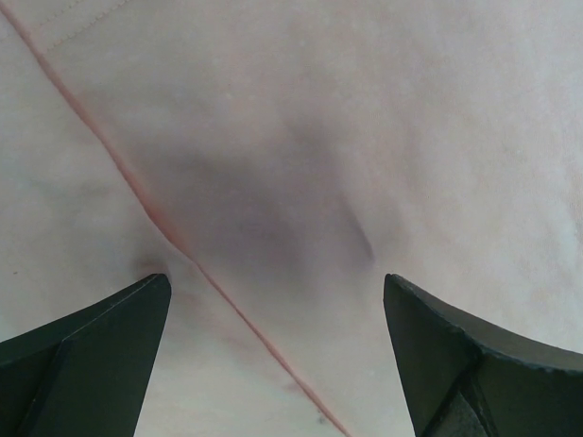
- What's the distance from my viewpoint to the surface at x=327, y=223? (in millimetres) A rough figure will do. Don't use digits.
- One hundred fifty-five millimetres.
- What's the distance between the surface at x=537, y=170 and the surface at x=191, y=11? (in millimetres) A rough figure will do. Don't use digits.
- One hundred fifty-one millimetres.
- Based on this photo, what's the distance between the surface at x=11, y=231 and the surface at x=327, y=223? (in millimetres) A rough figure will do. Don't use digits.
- One hundred twenty-five millimetres.
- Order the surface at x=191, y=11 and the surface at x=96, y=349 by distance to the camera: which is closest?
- The surface at x=96, y=349.
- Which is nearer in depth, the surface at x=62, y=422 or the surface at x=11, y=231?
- The surface at x=62, y=422.
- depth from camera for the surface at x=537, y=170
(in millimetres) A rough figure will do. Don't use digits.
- One hundred fifty-six millimetres.
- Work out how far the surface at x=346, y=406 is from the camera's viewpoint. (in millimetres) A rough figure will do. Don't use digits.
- One hundred ninety-one millimetres.
